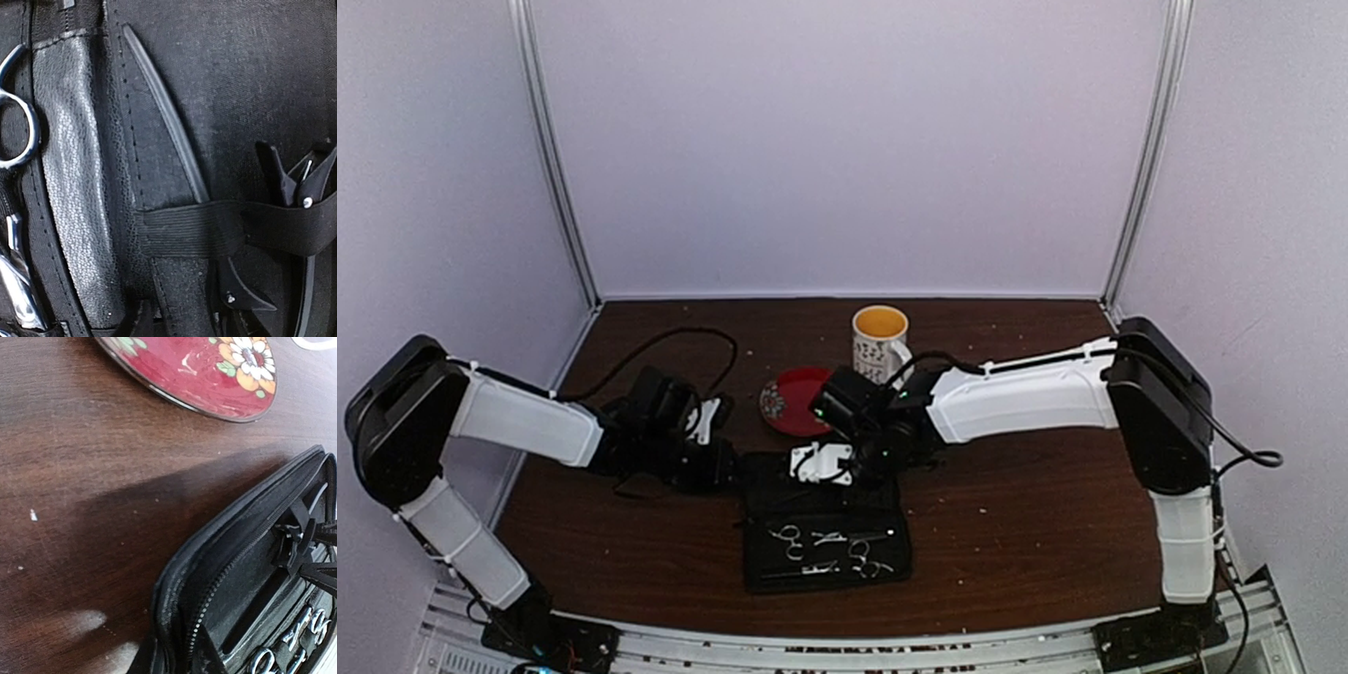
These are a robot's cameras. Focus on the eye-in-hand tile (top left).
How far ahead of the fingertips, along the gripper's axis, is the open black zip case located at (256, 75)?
37 mm
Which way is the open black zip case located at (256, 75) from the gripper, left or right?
Right
